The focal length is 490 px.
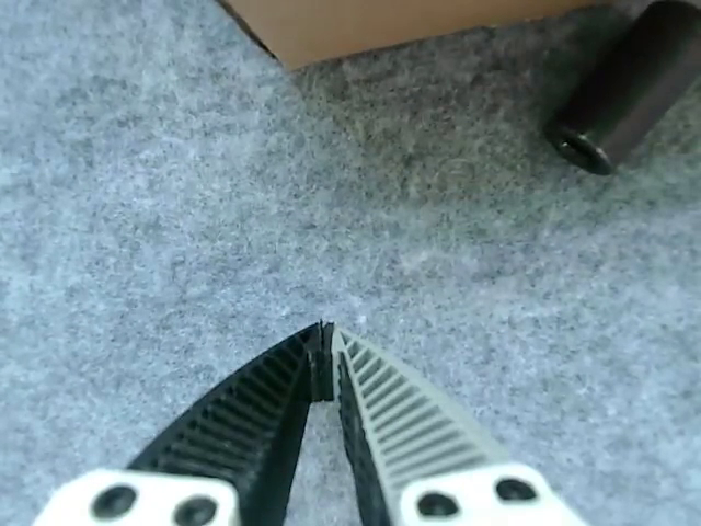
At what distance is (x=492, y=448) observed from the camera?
0.081 metres

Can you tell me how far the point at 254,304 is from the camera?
12.8cm

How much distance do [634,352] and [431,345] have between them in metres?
0.049

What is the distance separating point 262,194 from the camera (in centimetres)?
12.4

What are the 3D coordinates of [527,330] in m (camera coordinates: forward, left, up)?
(0.122, -0.044, -0.017)

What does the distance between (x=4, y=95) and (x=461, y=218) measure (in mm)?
122

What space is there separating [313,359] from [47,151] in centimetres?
8.8

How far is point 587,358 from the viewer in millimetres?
122

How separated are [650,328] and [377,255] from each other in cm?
6.8

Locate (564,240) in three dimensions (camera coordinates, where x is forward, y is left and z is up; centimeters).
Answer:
(11.9, -5.2, 0.5)

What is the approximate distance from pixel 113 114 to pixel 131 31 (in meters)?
0.021

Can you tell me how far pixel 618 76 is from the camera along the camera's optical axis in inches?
4.01

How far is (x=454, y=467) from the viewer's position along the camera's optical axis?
3.05 inches

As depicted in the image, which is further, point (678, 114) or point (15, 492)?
point (15, 492)

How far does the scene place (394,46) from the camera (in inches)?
4.64

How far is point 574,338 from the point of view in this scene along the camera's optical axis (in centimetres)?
12.2

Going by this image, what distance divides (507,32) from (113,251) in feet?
0.366

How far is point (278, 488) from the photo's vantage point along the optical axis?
0.303 feet

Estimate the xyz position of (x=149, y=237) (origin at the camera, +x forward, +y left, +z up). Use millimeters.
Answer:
(128, 52, 6)
